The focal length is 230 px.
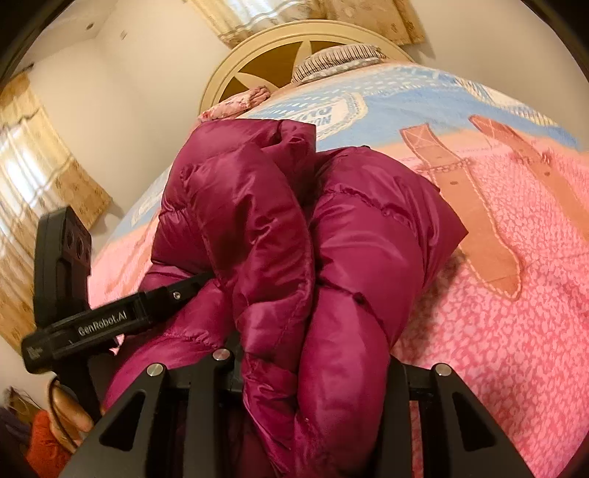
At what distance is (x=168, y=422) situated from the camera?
4.8cm

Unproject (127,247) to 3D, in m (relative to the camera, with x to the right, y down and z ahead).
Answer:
(-0.434, -0.011, 0.462)

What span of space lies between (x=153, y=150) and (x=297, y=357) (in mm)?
2434

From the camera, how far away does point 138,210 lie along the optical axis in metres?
0.702

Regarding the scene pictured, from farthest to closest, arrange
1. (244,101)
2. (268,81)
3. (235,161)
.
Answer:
(268,81)
(244,101)
(235,161)

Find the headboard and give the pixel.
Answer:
(280, 48)

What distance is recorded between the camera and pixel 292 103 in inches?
27.19

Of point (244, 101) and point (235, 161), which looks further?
point (244, 101)

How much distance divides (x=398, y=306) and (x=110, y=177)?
212.4 cm

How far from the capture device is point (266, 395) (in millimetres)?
64

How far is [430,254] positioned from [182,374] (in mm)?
121

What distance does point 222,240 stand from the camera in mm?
94

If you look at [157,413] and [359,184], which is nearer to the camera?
[157,413]

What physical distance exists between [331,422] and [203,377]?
45 mm

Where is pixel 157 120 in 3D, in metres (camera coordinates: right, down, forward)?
(-1.384, -1.303, 1.638)

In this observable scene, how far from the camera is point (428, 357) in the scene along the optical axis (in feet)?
0.287

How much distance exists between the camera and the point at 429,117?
0.257 m

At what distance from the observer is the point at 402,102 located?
1.084 ft
